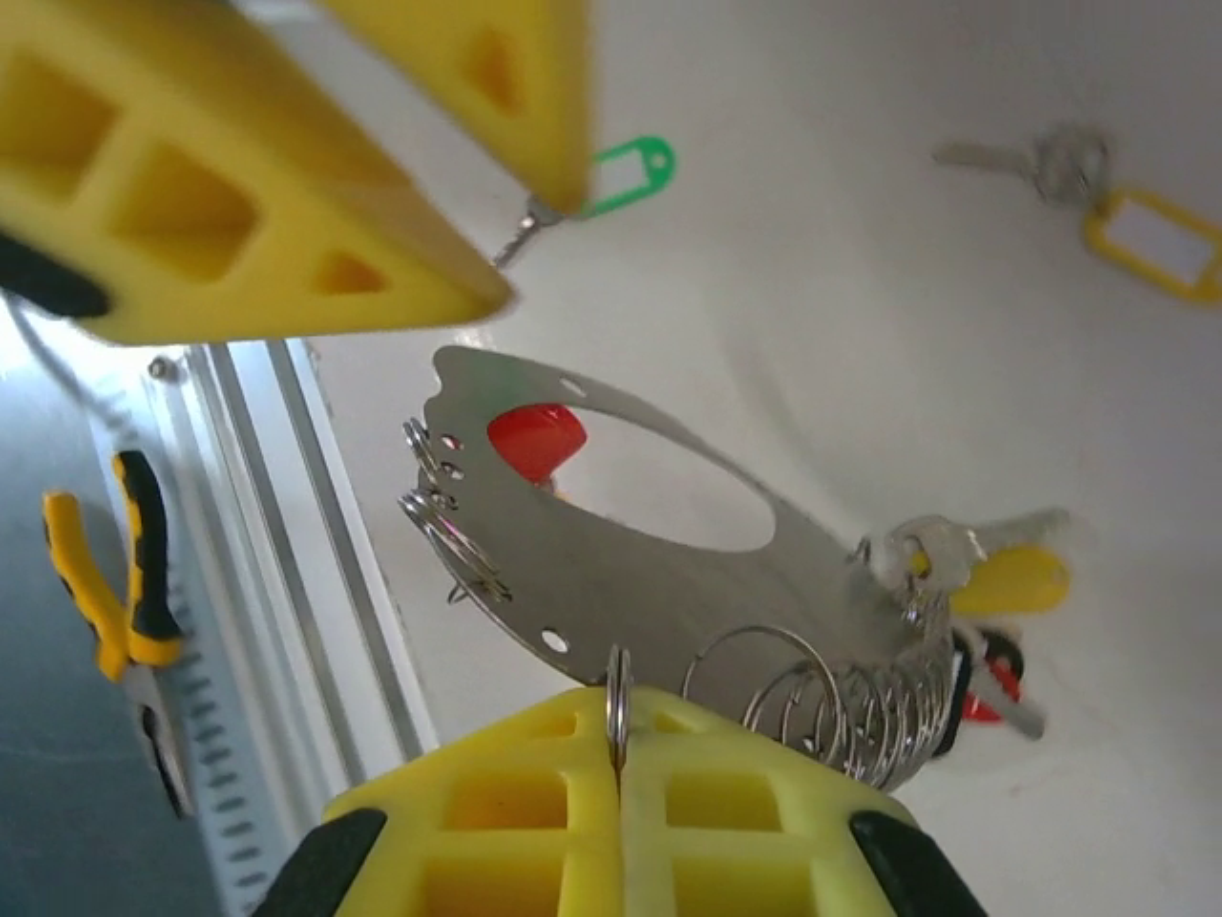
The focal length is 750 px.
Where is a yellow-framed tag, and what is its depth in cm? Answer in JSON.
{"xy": [1144, 239], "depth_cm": 23.1}
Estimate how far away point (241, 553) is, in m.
0.329
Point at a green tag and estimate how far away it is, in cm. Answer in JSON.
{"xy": [631, 176], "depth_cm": 28.4}
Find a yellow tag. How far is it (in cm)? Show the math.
Location: (1014, 579)
Edges: (966, 585), (1070, 574)
Size in the image = √((1070 - 966)² + (585 - 574)²) = 105 px
True size ≈ 3.2 cm
Distance = focal length × true size / size in the image = 750 × 3.2 / 105 = 22.9 cm
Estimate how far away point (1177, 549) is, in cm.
22.7
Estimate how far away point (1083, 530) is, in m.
0.235
